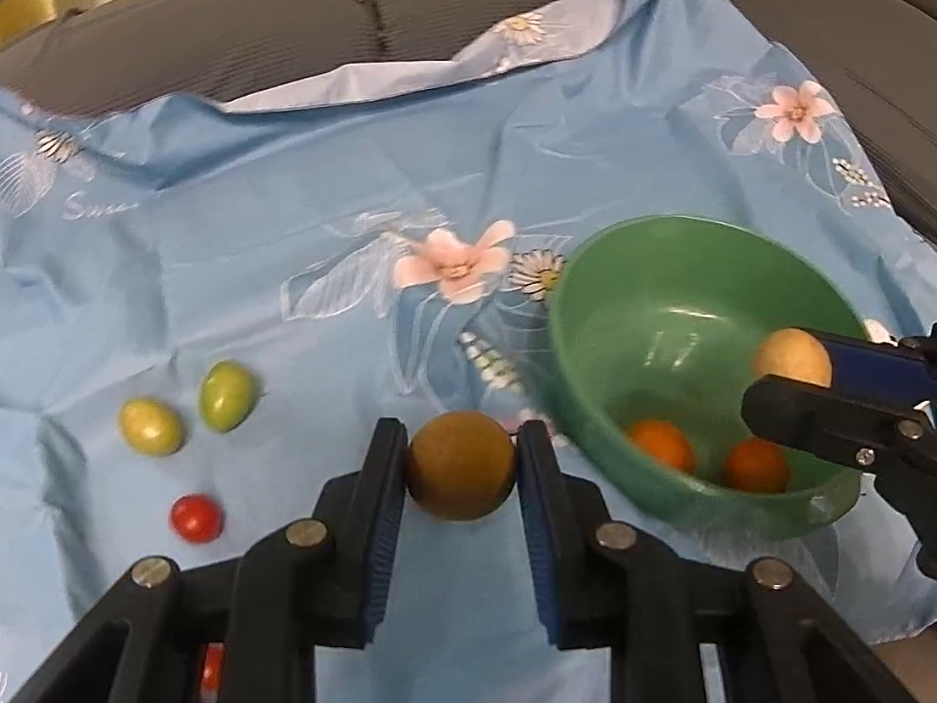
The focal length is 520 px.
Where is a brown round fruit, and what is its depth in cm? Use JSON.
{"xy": [461, 465], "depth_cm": 10.5}
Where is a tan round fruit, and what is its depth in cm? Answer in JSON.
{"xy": [791, 355], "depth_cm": 12.1}
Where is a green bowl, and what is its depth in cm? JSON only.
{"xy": [584, 294], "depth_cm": 31.2}
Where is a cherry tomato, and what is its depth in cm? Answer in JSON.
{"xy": [196, 516], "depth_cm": 23.3}
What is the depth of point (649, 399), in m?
0.312
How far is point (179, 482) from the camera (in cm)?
26.6
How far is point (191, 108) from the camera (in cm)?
45.9
